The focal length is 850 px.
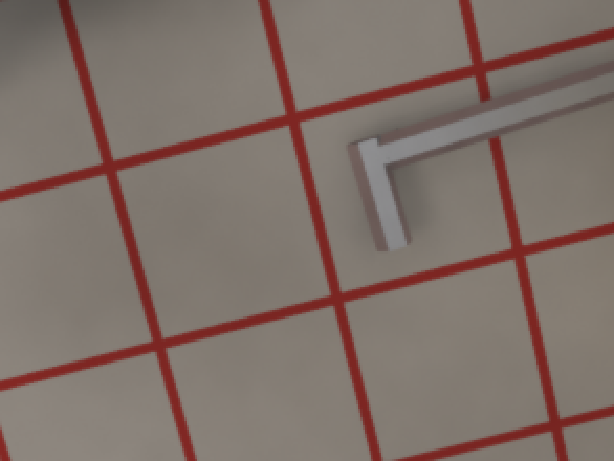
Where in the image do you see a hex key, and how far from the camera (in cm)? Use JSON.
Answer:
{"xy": [470, 130], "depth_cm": 22.9}

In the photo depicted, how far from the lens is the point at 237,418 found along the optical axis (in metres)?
0.24

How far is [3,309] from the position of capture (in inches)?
8.99

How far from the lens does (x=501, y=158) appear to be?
0.24 meters

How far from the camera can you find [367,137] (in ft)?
0.77

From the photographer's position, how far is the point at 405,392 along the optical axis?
0.25 metres

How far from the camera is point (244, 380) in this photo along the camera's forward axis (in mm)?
239
